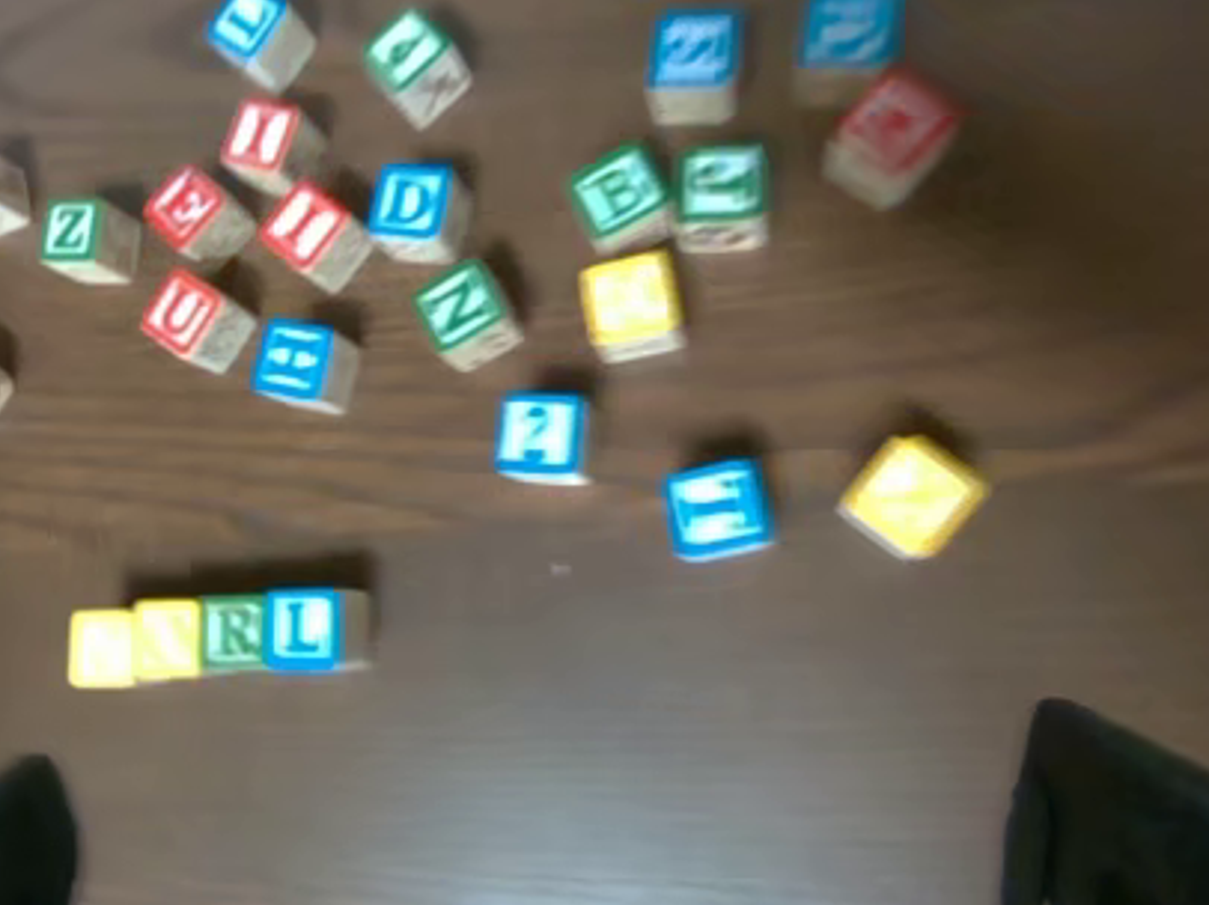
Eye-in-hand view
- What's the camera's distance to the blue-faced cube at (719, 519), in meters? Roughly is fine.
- Maybe 0.34 meters.
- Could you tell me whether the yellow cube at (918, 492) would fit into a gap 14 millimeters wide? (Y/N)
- N
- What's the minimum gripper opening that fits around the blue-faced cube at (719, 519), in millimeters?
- 34 millimeters, roughly.
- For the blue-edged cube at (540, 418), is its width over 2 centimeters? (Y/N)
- Y
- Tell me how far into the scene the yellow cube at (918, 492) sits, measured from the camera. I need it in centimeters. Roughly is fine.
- Estimated at 32 centimeters.
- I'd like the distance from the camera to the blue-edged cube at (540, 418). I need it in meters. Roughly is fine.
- Maybe 0.36 meters.
